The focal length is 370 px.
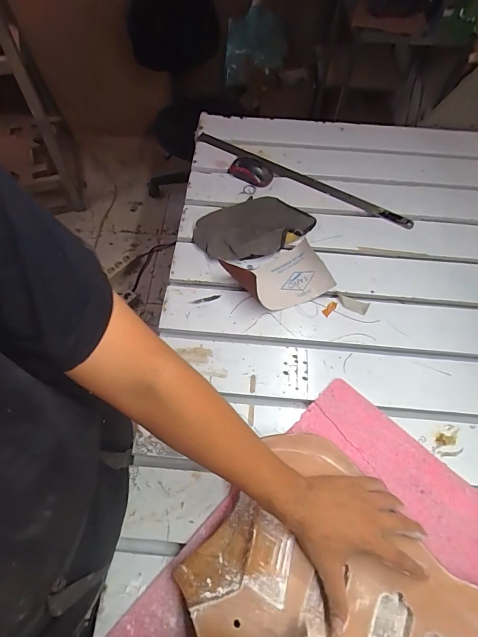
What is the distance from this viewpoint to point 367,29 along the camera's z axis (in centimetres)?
115.4

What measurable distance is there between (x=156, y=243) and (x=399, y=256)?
4.085ft

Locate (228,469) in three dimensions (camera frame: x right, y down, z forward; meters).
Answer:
(-0.011, 0.156, 0.381)

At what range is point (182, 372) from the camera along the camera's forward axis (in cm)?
34.9

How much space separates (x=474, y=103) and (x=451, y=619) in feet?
3.167

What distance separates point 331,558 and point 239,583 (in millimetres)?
112

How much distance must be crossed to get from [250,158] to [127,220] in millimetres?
1160

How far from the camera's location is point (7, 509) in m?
0.262

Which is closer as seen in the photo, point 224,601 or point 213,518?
point 224,601

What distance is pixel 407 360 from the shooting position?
61.3cm

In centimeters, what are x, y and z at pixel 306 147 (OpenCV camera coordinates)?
(15.6, -39.6, 85.4)

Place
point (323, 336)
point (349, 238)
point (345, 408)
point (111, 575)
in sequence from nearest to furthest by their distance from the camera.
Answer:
point (111, 575) < point (345, 408) < point (323, 336) < point (349, 238)

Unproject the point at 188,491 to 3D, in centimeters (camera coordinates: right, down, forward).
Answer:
(-7.1, 24.2, 51.4)

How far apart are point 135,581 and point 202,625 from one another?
108mm

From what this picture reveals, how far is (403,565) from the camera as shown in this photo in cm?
40.7

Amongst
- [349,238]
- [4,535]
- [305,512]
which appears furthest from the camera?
[349,238]

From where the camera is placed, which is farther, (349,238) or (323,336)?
(349,238)

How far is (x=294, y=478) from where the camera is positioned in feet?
1.376

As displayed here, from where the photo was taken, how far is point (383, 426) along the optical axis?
551mm

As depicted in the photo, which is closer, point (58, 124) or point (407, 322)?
point (407, 322)

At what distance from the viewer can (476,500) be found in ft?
1.623

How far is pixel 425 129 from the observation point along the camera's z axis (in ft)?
2.888

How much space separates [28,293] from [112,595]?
419mm
